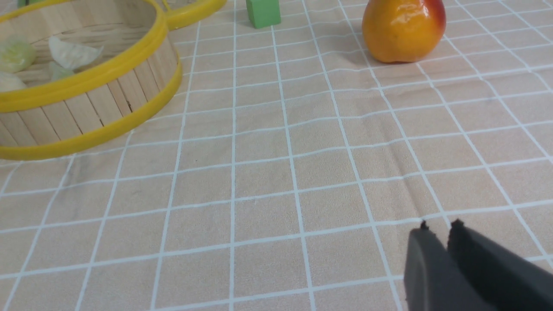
* **the surface at x=21, y=236 depth estimate:** 29.1 centimeters
* **viewer distance to the surface at x=311, y=230:** 26.7 centimeters
* **the surface at x=89, y=133 camera range:** 34.9 centimeters
* **the surface at x=89, y=133 ↔ the surface at x=50, y=219 distance:** 8.4 centimeters
